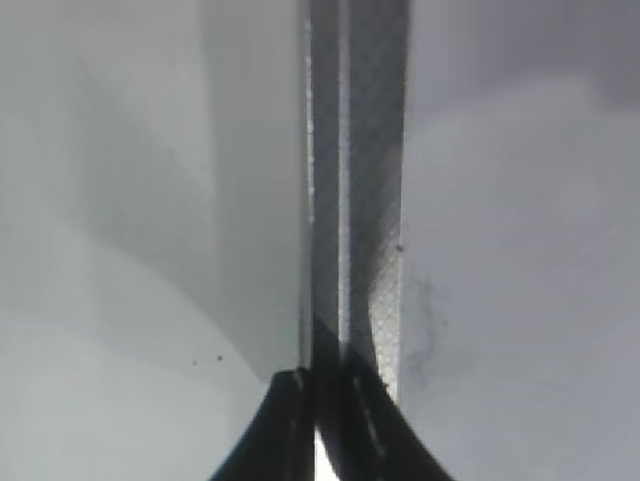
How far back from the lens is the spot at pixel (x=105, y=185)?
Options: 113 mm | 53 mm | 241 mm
113 mm
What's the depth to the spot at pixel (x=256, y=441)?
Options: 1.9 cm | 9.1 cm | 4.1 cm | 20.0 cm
9.1 cm
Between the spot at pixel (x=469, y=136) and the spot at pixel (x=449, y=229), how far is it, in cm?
1.7 cm
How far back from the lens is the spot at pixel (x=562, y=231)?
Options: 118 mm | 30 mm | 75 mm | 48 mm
118 mm
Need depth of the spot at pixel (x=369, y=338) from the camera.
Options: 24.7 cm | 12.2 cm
12.2 cm
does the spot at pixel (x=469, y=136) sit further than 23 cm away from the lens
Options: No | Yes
No
